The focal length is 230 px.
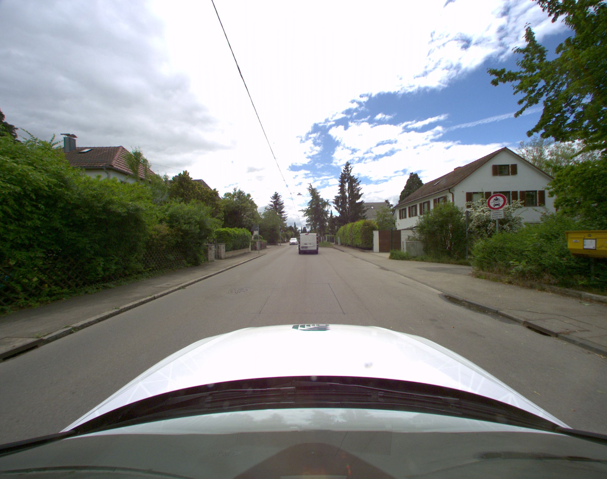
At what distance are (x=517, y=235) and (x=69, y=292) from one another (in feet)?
42.1

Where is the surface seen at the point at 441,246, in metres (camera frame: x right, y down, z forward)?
(8.36, 0.49, 14.21)

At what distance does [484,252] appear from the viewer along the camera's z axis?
762 centimetres

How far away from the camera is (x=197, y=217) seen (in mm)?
11979

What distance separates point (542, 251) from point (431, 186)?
25249 mm

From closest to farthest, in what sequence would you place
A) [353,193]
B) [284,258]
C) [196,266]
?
[196,266] → [284,258] → [353,193]

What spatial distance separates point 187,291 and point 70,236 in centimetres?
319

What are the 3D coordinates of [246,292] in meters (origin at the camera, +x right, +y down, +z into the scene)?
(-1.75, 1.54, 6.49)

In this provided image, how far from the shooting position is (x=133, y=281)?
7995mm

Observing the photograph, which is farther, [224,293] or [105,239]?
[105,239]

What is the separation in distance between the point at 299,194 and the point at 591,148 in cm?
2257

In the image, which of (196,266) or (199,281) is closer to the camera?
(199,281)

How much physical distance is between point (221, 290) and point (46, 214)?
4608mm

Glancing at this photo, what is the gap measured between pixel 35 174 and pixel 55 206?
0.88 m

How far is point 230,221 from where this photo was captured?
32.9 meters

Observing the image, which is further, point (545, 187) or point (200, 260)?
point (200, 260)

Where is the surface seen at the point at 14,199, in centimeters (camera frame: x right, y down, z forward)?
(-649, -85, 503)

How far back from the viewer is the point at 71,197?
19.8 ft

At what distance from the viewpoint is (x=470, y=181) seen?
2054cm

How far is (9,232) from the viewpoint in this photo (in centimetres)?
493

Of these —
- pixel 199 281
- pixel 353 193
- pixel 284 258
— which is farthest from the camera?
pixel 353 193

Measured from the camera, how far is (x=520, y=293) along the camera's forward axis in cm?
543

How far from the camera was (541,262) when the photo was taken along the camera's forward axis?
18.1 ft
